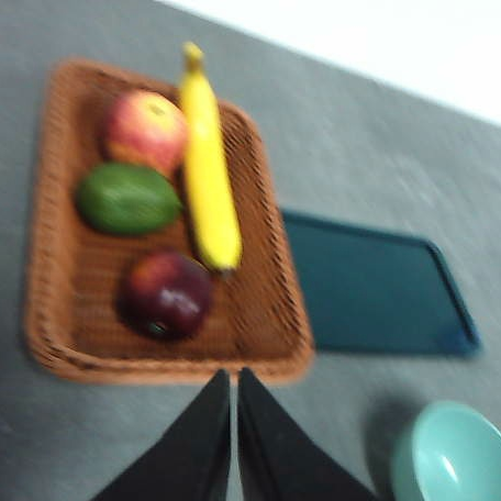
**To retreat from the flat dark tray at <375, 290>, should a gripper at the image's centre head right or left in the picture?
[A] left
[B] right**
[A]

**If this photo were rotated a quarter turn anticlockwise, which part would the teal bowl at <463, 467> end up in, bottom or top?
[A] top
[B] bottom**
[A]

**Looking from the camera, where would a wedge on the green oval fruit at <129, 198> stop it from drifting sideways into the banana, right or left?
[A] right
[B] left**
[A]

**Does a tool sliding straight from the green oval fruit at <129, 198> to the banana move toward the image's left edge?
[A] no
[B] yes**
[A]

